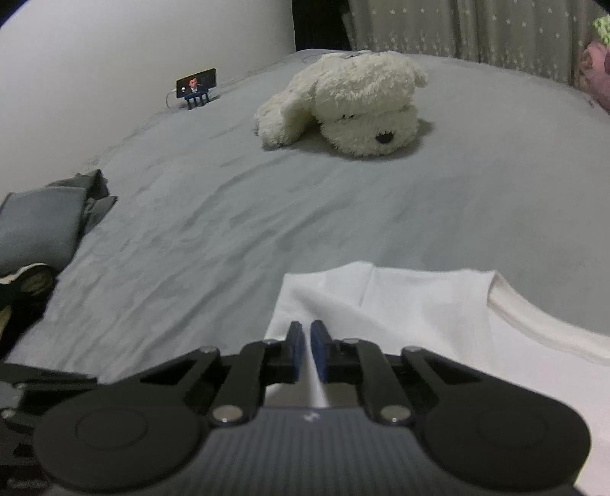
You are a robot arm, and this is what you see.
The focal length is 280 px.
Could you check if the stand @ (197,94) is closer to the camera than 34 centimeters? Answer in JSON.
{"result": false}
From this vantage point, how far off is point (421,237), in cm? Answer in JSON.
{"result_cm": 20.5}
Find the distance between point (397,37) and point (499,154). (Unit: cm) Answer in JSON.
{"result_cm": 214.0}
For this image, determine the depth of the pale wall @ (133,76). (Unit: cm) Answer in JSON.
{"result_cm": 109.9}
